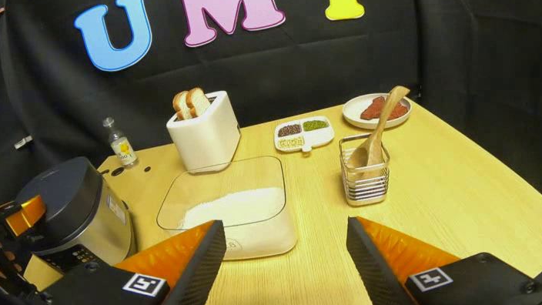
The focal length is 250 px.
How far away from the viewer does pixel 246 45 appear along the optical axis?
2.524ft

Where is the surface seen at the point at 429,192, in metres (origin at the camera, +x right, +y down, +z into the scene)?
(0.282, 0.094, 0.376)

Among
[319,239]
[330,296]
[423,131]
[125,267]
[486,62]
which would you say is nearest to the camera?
[125,267]

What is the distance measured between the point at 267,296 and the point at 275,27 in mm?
854

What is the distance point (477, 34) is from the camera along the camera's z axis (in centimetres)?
59.3

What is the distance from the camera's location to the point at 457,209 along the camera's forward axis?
0.32 m

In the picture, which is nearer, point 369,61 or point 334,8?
point 334,8

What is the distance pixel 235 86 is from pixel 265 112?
0.16 meters

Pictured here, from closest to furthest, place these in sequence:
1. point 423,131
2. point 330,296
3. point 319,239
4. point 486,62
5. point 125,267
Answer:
point 125,267
point 330,296
point 319,239
point 423,131
point 486,62

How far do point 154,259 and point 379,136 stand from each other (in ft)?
1.29

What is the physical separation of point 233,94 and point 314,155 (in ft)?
1.41

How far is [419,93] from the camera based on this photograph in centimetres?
100.3

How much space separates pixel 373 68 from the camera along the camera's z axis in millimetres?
894

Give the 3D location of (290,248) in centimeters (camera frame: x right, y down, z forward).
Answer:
(2.8, 17.3, 36.2)

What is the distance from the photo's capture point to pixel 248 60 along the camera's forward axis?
0.80 metres

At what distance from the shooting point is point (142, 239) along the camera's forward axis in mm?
450

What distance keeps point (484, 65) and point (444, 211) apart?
786 mm

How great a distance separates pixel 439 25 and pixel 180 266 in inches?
45.95

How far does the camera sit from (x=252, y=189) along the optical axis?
500mm

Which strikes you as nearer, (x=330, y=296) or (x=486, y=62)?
(x=330, y=296)

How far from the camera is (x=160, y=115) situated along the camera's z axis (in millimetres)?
848

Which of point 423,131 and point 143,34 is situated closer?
point 423,131

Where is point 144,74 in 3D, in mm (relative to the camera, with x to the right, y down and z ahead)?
(-456, -295, 755)
